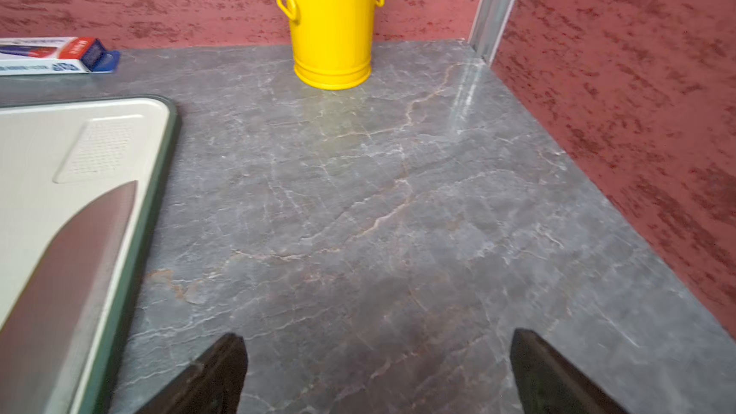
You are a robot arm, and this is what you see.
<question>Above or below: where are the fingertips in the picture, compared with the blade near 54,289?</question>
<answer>The fingertips appear below the blade near 54,289 in the picture.</answer>
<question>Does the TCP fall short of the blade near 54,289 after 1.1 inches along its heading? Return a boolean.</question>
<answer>True</answer>
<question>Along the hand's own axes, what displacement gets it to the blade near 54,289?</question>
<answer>Go 190 millimetres left, 38 millimetres down and 62 millimetres forward.</answer>
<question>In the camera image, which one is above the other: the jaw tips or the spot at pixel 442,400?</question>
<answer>In the camera image, the jaw tips are above the spot at pixel 442,400.</answer>
